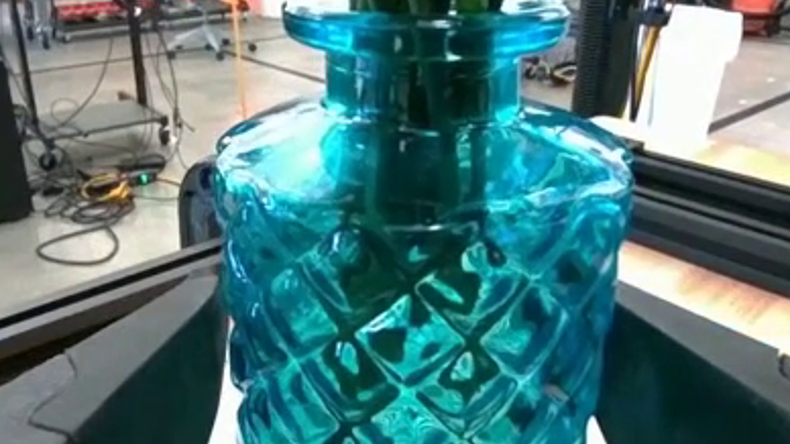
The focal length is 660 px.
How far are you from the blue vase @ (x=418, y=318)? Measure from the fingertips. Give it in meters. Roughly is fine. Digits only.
0.03
